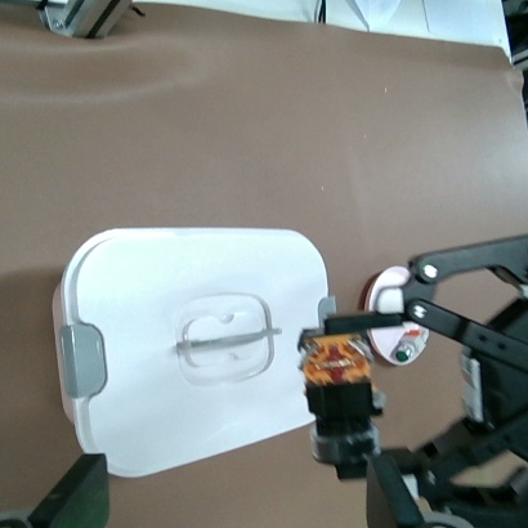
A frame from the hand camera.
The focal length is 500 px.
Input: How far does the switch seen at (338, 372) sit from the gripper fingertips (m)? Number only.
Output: 0.086
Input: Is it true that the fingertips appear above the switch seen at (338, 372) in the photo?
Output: no
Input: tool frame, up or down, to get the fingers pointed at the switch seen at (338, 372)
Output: up
